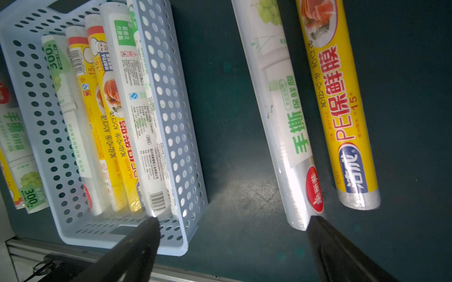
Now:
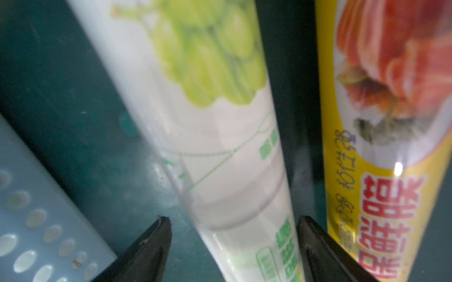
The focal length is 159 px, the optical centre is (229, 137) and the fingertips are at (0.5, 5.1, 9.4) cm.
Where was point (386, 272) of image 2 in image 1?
[342, 108]
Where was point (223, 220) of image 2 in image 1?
[267, 63]
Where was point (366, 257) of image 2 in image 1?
[331, 102]
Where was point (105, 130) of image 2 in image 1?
[216, 70]
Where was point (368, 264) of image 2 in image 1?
[333, 106]
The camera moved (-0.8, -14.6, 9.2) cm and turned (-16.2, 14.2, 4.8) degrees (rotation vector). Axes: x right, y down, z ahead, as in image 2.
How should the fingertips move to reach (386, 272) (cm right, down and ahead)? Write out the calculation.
Same point in image 1: (342, 108)
Lens distortion: small
With the camera's turn undone = (342, 108) rotated by (16.2, -14.2, -4.8) degrees = (294, 57)
Parallax in y = 57 − 272 = -215 px
Pixels from centre = 57 − 137 = -80 px
Depth = (focal length × move down − pixels from centre × move ahead) / parallax = (159 × (-14.6) − (-80) × 9.2) / (-215) = (-2321.4 − (-736)) / (-215) = -1585.4 / (-215) = 7.4 cm
Right of the camera ≈ 7.3 cm
Down from the camera ≈ 5.9 cm
Offset = (right, down, depth) − fingertips = (7.3, 5.9, 7.4) − (0.5, 5.1, 9.4) = (6.8, 0.8, -2.0) cm
Between the fingers? no
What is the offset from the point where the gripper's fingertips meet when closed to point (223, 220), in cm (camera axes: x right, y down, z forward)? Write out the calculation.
Same point in image 1: (267, 63)
Lens distortion: small, but non-square pixels can throw off triangulation
Depth by eye ≈ 5.5 cm
Right of the camera ≈ -0.2 cm
Down from the camera ≈ 2.7 cm
Offset = (right, down, depth) − fingertips = (-0.2, 2.7, 5.5) − (0.5, 5.1, 9.4) = (-0.7, -2.4, -3.9) cm
Between the fingers? no
